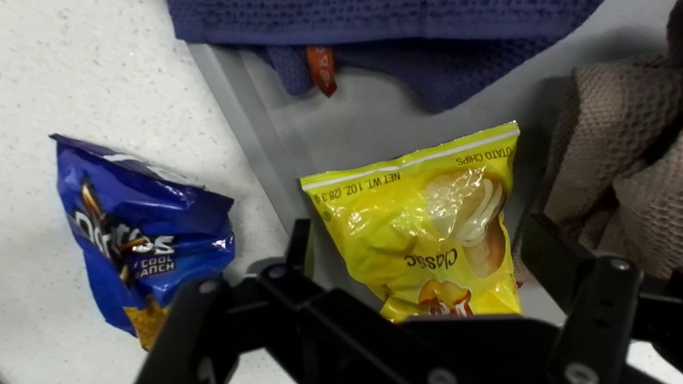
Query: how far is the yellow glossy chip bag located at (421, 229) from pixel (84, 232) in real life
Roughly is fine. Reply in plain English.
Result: As the crow flies, pixel (84, 232) to the yellow glossy chip bag located at (421, 229) is 196 mm.
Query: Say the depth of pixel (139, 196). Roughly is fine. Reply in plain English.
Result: From where the picture was taken, pixel (139, 196) is about 208 mm away.
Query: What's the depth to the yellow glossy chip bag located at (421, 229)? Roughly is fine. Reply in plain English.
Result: Judging by eye, the yellow glossy chip bag located at (421, 229) is 216 mm from the camera.
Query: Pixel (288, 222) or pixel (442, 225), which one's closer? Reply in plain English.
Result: Between pixel (288, 222) and pixel (442, 225), the nearer to the camera turns out to be pixel (442, 225).
